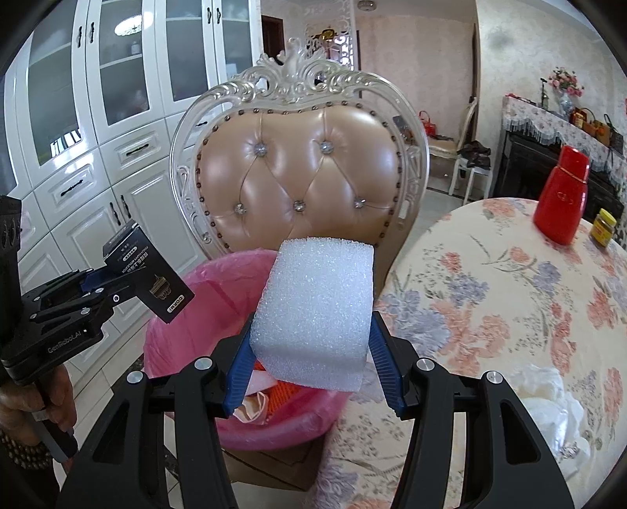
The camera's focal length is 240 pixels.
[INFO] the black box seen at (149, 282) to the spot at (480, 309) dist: 37.1 centimetres
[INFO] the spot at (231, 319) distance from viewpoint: 36.8 centimetres
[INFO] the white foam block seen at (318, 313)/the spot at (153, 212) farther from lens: the spot at (153, 212)
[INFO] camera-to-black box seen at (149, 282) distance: 15.5 centimetres
